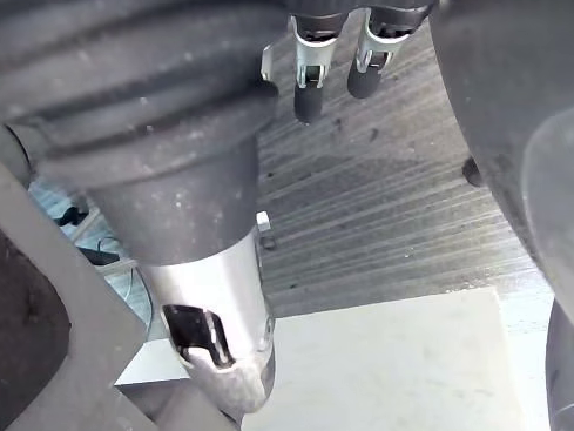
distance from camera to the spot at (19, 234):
14 cm
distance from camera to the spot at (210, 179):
6 cm
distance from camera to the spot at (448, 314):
80 cm
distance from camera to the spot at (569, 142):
8 cm
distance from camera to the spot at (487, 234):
75 cm
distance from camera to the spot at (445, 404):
63 cm
